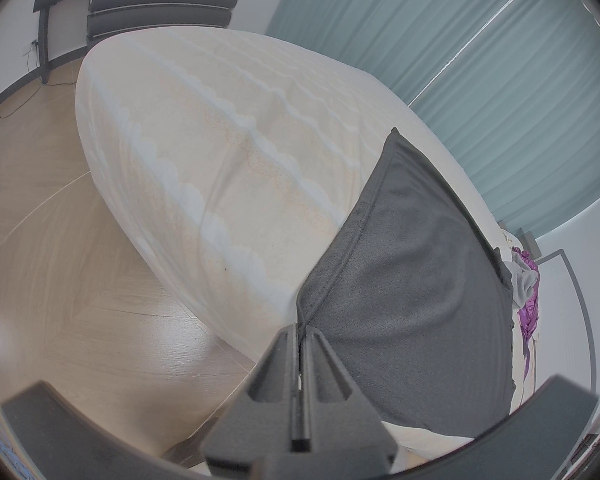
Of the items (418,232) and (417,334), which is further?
(418,232)

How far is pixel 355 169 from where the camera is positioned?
184 mm

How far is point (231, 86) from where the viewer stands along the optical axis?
0.15 m

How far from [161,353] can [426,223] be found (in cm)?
57.0

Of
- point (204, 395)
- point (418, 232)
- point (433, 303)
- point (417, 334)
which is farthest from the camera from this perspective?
point (204, 395)

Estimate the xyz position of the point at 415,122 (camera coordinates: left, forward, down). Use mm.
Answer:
(-521, 662, -524)

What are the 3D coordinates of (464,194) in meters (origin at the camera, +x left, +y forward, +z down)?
(-0.572, 0.503, -0.153)

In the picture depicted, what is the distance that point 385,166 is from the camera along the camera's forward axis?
0.22 m

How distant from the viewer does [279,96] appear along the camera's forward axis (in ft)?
0.60

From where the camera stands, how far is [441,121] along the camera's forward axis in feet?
3.53

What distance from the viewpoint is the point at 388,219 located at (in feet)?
0.56

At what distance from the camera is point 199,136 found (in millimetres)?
114

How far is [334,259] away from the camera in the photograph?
0.12 metres

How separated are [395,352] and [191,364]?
0.45 m

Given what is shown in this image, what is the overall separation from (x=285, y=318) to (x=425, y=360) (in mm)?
131

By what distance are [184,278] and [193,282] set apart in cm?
1.8

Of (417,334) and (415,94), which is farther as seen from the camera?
(415,94)

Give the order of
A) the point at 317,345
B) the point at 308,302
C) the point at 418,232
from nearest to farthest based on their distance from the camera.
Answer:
the point at 317,345
the point at 308,302
the point at 418,232

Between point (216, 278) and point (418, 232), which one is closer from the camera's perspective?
point (216, 278)

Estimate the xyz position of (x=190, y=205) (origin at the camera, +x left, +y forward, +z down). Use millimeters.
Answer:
(67, 103, -21)

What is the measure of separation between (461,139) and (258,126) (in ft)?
5.70

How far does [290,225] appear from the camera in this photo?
12.0 cm

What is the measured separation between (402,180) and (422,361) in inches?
8.46
